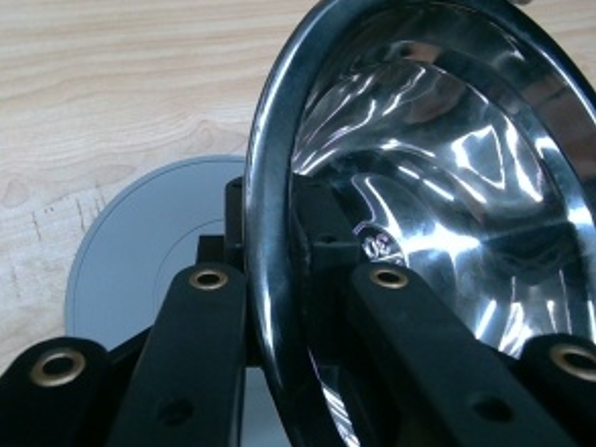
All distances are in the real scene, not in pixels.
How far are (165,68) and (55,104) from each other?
6.8 cm

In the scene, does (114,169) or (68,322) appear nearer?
(68,322)

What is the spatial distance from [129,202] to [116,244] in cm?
2.4

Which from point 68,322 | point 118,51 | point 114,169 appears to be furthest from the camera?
point 118,51

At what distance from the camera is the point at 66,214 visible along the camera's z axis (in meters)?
0.205

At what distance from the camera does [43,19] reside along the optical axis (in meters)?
0.246

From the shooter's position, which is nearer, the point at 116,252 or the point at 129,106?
the point at 116,252

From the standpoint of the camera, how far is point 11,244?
19.1cm

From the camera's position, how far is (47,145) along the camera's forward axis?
216mm

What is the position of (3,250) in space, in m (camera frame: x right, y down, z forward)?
(-0.136, 0.013, 0.189)

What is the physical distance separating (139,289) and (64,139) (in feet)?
0.304

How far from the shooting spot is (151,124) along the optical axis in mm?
241

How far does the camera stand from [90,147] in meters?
0.224

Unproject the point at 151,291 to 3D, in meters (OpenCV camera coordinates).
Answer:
(-0.069, 0.032, 0.200)

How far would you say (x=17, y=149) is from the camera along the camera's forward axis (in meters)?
0.210

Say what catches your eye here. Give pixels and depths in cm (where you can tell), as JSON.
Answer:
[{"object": "flat grey disc", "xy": [141, 259], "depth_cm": 20.4}, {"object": "bowl", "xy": [466, 175]}]

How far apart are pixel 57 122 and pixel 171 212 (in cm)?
8.0

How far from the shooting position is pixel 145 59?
258 millimetres
